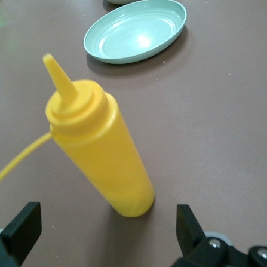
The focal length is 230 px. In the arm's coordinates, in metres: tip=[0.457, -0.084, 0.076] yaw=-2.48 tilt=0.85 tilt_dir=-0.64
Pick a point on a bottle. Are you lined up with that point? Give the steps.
Bottle: pixel (101, 153)
Going straight down, the gripper lands at: (139, 236)
Offset right in the picture ≈ 0.008 m (measured parallel to the ground, though from here the point appears left of the landing spot)
Offset up in the picture ≈ 0.020 m
Picture right, in the arm's axes = (cos(yaw), sin(yaw)) = (cos(-2.48), sin(-2.48)) = (-0.789, -0.614)
Picture up, in the arm's axes = (-sin(yaw), cos(yaw)) = (0.614, -0.789)
Move = offset right · picture right + offset up · picture up = 0.008 · (-0.789, -0.614) + 0.020 · (0.614, -0.789) = (0.006, -0.021) m
Goal = tip + move = (0.457, -0.084) + (0.006, -0.021) = (0.463, -0.105) m
Length of the move = √(0.006² + (-0.021)²) = 0.022 m
Lined up (within 0.02 m)? 0.022 ≥ 0.02, so no
